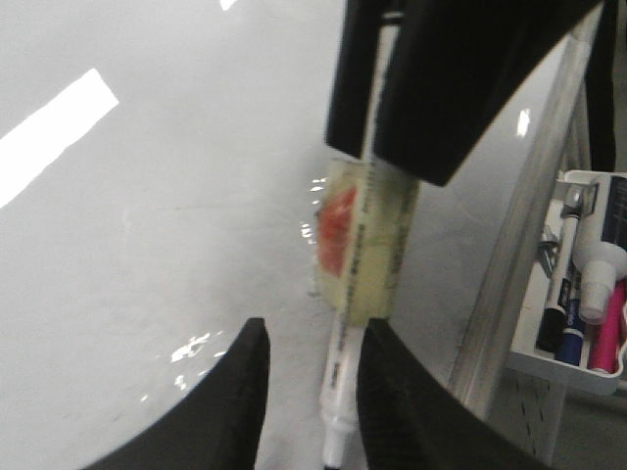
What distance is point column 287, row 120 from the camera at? 23.5 cm.
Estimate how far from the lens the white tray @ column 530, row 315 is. 39.8 cm.
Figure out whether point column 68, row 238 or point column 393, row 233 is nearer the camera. Point column 393, row 233.
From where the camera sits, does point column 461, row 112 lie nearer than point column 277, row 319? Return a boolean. True
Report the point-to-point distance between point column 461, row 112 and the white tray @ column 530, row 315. 34.5 cm.
